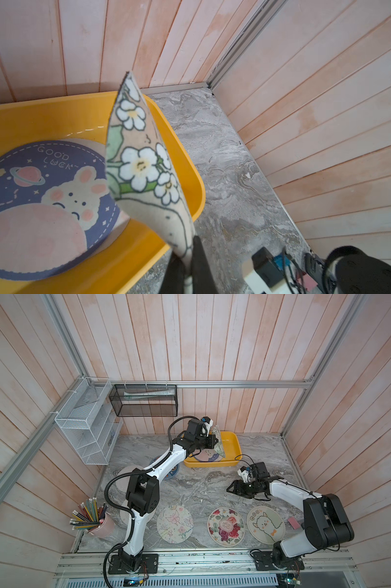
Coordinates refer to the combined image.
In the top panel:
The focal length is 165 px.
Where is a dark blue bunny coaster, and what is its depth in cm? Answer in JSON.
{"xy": [34, 203], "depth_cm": 22.3}
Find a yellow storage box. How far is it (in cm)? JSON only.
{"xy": [34, 119], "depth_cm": 23.2}
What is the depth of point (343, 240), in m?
0.525
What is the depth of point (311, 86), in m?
0.463
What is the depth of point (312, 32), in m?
0.427
